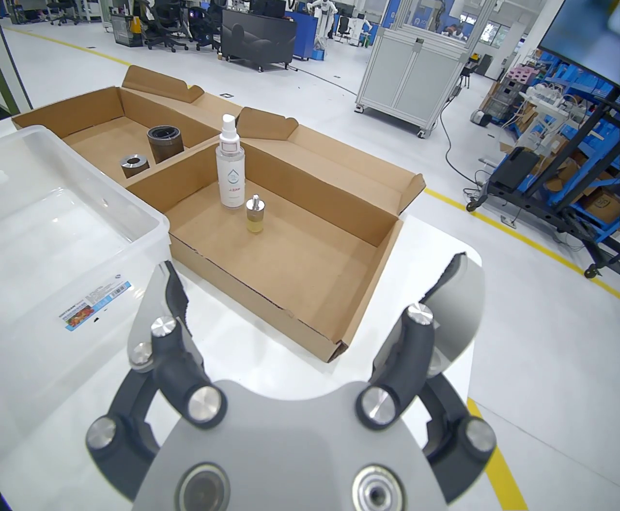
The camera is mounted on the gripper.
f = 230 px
* **depth to the spot at pixel (544, 187):** 1.77 metres.
* **depth reading for the spot at pixel (430, 196):** 1.87 metres.
* **range offset the spot at pixel (285, 78) behind the spot at pixel (437, 14):** 1.30 metres.
